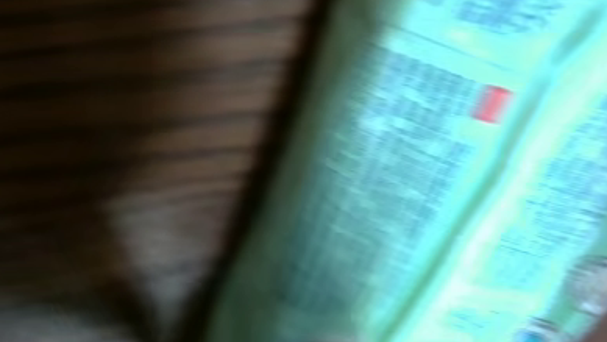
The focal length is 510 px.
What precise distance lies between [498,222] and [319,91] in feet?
0.132

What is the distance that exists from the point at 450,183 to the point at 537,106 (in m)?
0.018

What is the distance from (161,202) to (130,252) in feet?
0.037

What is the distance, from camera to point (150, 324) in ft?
0.312

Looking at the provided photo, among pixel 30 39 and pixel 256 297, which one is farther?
pixel 256 297

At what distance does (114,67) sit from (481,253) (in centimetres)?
7.1

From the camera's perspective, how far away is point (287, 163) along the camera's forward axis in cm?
8.7

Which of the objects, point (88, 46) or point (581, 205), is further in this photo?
point (581, 205)

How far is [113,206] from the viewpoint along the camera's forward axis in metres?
0.083

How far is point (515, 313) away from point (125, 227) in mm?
78

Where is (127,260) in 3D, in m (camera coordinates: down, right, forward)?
(0.016, -0.032, 0.088)

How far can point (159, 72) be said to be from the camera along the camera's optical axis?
7.7 centimetres

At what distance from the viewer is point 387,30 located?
0.250 feet

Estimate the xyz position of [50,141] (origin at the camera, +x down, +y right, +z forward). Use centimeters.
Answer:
(-0.5, -3.9, 7.5)

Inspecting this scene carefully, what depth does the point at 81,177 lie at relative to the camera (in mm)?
78

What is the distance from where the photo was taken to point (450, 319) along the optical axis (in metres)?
0.100

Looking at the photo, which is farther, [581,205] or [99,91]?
[581,205]

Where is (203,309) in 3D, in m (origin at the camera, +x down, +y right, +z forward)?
(0.028, -0.020, 0.099)

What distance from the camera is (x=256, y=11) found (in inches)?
3.11

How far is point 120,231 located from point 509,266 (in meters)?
0.072

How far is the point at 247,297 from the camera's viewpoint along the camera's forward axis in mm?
92
